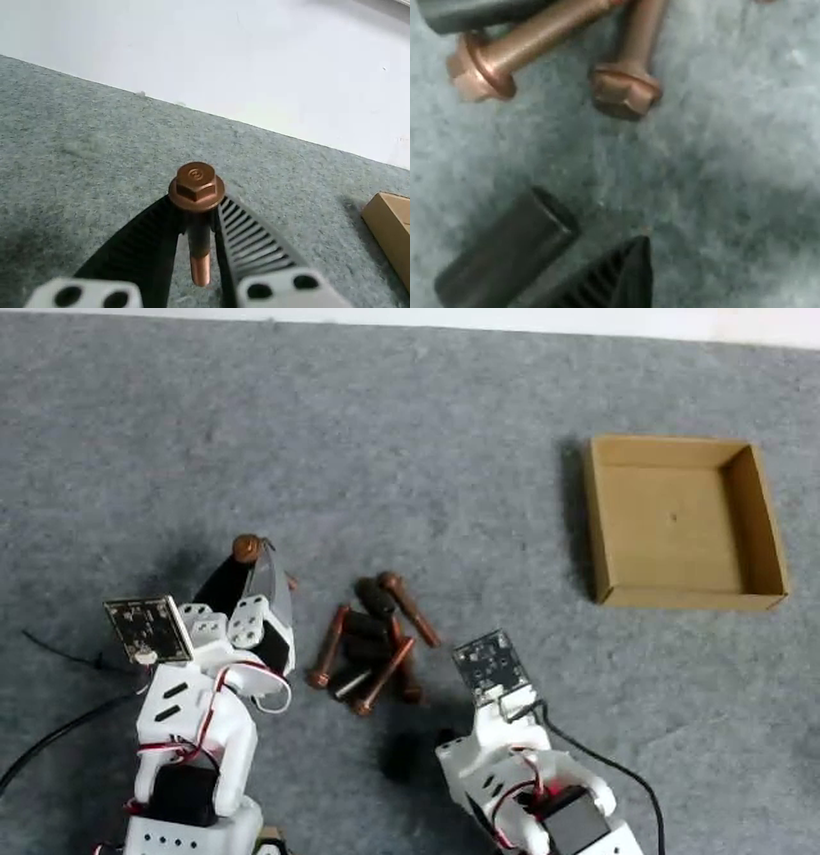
Question: Could you estimate how far the spot at (748, 32) is from the camera in mm? Digits only.
Answer: 139

Question: how far is the spot at (748, 32) from the loose sleeve at pixel (499, 257) in real life
(in mm) Digits only.
Answer: 88

Question: Give the 3D distance separating the spot at (503, 293) and the spot at (671, 43). (in mm) Digits only.
Answer: 79

Question: How far back from the lens is the loose sleeve at pixel (499, 257) in mm? Digits only.
Answer: 132

Question: Estimate depth: the spot at (544, 130). (in mm) Digits only.
Answer: 147

Question: Camera-to-spot at (717, 48) range in mm? Digits only.
Answer: 140

Question: How far off is the spot at (788, 4) from the spot at (717, 48) in mm? Digits only.
Answer: 23

